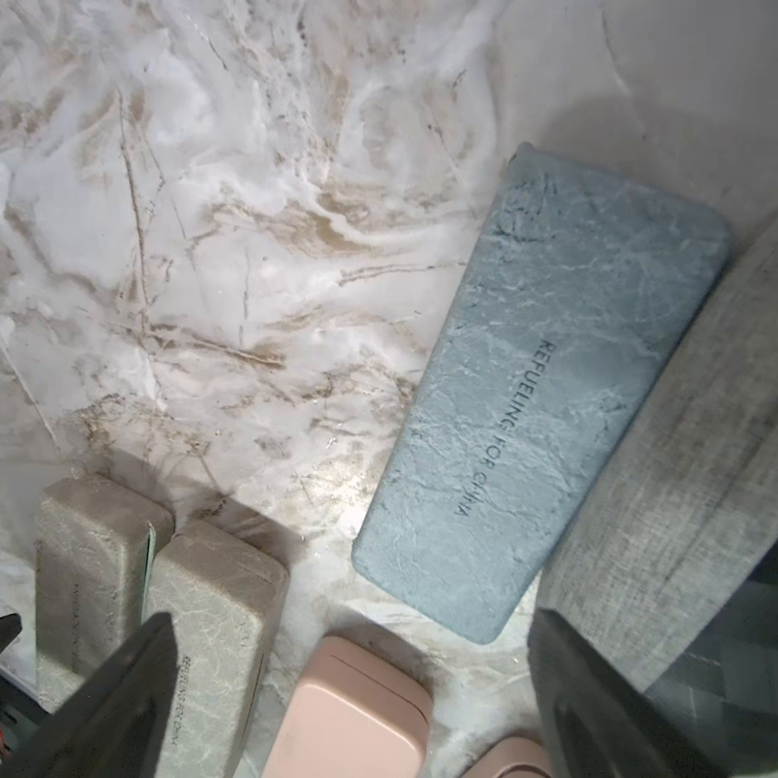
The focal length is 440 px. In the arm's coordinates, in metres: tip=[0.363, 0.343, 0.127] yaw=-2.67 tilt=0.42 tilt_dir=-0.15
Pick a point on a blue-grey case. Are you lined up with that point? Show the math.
Blue-grey case: at (551, 391)
Spot straight below the gripper: (426, 489)
Offset right in the image: about 0.039 m
Offset up in the image: about 0.039 m
Image right, in the arm's axes = (cos(yaw), sin(yaw)) = (cos(-2.67), sin(-2.67)) = (-0.891, -0.454)
Image up, in the arm's axes = (-sin(yaw), cos(yaw)) = (0.454, -0.891)
Move = offset right * image right + offset up * image up = 0.039 * (-0.891, -0.454) + 0.039 * (0.454, -0.891) = (-0.017, -0.052) m
Goal = tip + move = (0.363, 0.343) + (-0.017, -0.052) = (0.346, 0.291) m
Length of the move = sqrt((-0.017)^2 + (-0.052)^2) = 0.055 m
Lined up (within 0.02 m)? 0.055 >= 0.02, so no
